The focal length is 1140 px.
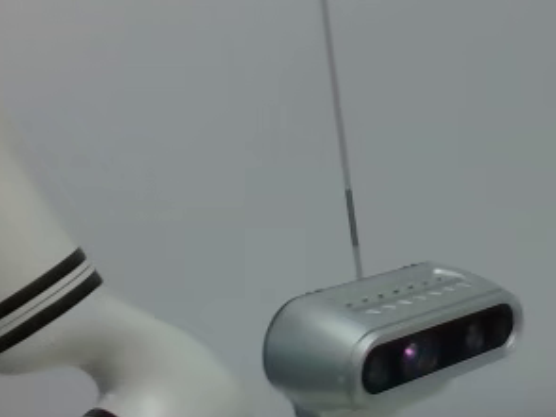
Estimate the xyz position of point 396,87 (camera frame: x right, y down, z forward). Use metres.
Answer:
(0.095, -0.097, 0.905)

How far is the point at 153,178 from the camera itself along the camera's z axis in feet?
2.947

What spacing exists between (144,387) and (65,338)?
43 millimetres

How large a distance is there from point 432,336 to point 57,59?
533mm

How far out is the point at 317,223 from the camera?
91.2cm

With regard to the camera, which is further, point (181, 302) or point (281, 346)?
point (181, 302)

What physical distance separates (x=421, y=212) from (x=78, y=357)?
1.417 feet

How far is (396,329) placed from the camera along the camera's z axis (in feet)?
1.370

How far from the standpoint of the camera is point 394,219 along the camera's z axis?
0.917m

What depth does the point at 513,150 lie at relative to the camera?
0.919m

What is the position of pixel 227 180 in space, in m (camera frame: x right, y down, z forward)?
(-0.040, -0.022, 0.903)

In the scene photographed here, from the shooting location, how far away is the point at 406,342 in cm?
41.9

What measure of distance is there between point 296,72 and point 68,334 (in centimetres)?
41.2

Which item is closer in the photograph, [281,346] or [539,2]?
[281,346]

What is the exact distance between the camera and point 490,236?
0.924 metres

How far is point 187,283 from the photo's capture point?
35.85 inches

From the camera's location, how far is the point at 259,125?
900 millimetres

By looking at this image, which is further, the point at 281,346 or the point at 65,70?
the point at 65,70

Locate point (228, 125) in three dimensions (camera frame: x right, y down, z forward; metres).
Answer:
(-0.038, -0.065, 0.898)

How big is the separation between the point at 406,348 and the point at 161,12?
0.524 m

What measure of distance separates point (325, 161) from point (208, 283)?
134 mm
